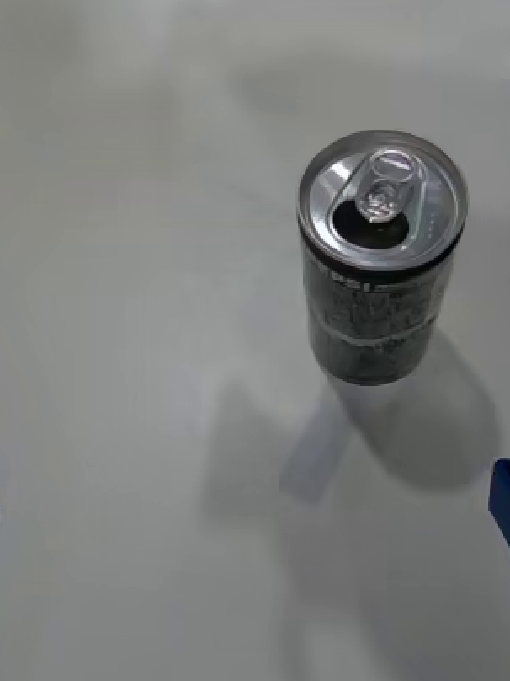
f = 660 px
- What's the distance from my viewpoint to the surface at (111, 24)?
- 39.7 centimeters.
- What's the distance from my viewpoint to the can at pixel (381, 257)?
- 19.7 centimeters.
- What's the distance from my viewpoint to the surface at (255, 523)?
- 27.0 centimeters.
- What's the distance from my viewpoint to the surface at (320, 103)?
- 35.2 centimeters.
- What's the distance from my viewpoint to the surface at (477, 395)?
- 28.0 centimeters.
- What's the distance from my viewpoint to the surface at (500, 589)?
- 25.1 centimeters.
